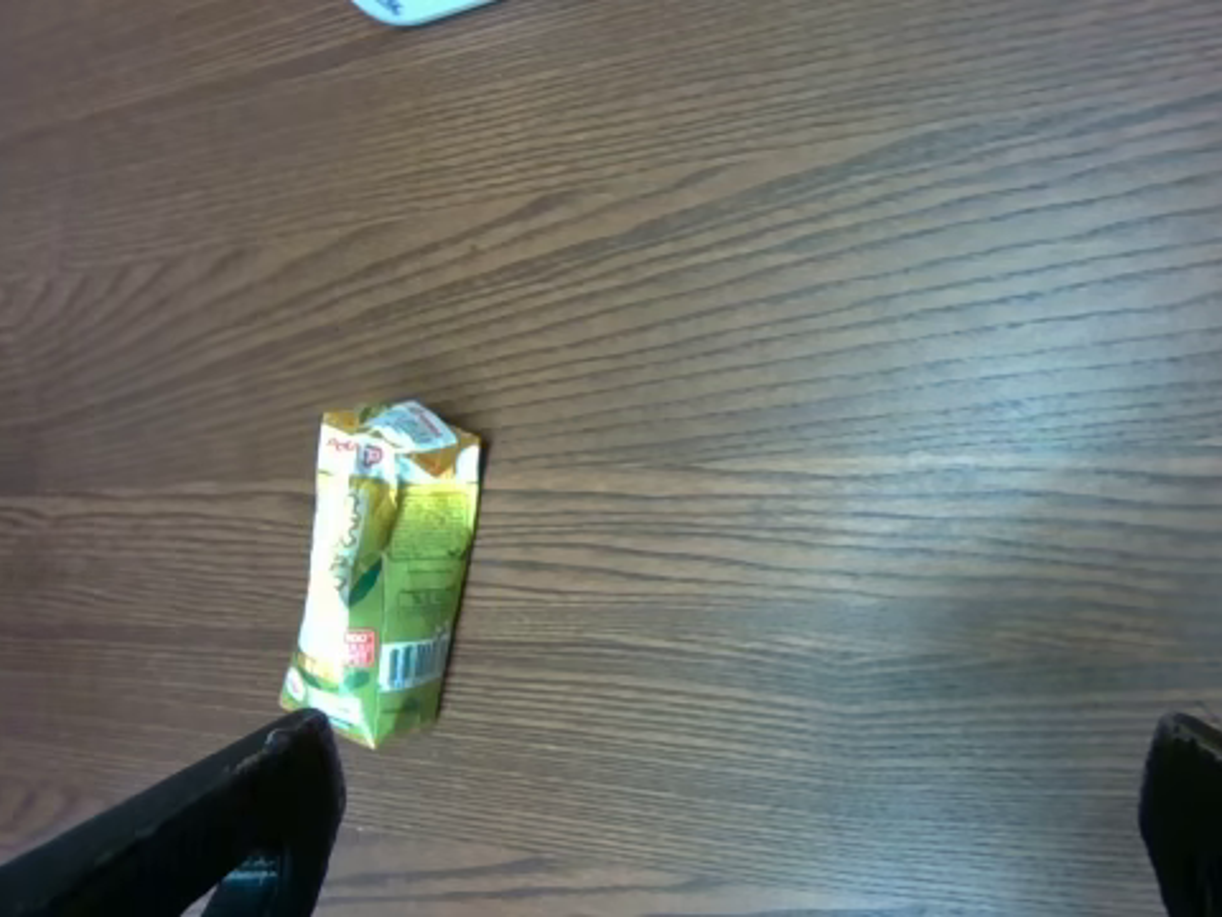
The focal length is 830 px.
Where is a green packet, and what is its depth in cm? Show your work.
Pixel: (398, 459)
Edges: (359, 740), (409, 400)
Span in pixels = sqrt((409 - 359)**2 + (740 - 400)**2) = 344 px
Real span ~ 13.9 cm
Depth = focal length * real span / span in pixels = 830 * 13.9 / 344 = 33.5 cm
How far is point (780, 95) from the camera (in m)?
0.324
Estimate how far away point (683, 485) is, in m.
0.331
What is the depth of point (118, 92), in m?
0.449
